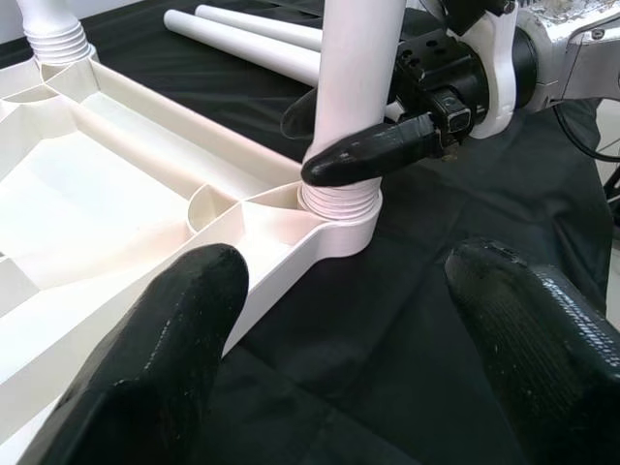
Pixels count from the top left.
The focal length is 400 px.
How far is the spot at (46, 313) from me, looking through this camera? About 8.7 inches.
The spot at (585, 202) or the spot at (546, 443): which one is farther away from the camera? The spot at (585, 202).
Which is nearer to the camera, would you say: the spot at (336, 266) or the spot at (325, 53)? The spot at (325, 53).
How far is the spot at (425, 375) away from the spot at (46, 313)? About 8.3 inches.
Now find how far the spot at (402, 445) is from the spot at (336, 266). About 4.3 inches.
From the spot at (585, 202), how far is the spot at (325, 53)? About 9.6 inches.
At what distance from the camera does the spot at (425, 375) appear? About 8.4 inches.
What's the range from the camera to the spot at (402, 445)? About 7.6 inches.
